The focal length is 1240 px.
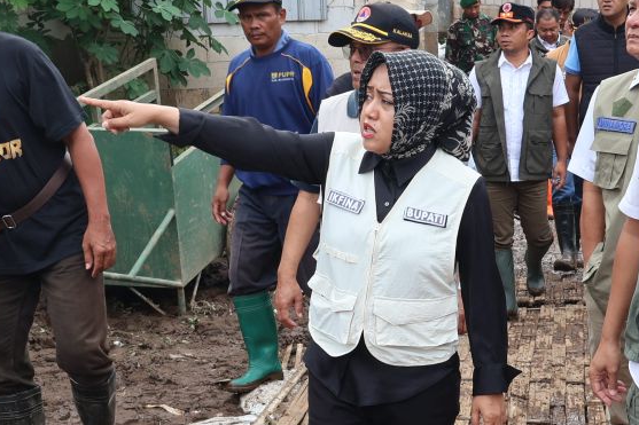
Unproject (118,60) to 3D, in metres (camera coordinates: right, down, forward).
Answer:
(-1.72, -1.31, 11.05)

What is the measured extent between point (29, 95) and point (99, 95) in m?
3.79

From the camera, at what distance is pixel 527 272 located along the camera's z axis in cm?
916

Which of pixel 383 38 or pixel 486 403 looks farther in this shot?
pixel 383 38

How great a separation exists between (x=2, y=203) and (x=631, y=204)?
251 centimetres

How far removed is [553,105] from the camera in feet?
26.6

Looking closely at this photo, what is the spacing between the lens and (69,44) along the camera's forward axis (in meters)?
11.2

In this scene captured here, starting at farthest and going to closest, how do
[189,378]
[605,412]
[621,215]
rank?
[189,378]
[605,412]
[621,215]

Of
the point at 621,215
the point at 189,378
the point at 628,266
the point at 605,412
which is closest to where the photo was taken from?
the point at 628,266

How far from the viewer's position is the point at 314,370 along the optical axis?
12.3ft

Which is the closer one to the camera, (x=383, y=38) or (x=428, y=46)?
(x=383, y=38)

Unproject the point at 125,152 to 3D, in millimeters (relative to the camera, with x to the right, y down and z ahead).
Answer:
(-1249, -383, 8260)

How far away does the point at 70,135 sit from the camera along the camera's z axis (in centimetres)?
489

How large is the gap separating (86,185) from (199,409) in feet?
7.36

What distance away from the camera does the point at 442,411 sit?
368 cm

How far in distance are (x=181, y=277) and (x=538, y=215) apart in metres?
2.43

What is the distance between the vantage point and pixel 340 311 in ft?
11.9

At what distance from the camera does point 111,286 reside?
8.68m

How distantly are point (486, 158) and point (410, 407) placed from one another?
4.67 metres

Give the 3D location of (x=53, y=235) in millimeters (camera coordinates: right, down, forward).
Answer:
(-1029, 93, 4964)

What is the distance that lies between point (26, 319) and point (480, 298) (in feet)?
7.12

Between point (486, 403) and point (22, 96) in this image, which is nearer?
point (486, 403)

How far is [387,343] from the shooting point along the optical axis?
357 centimetres
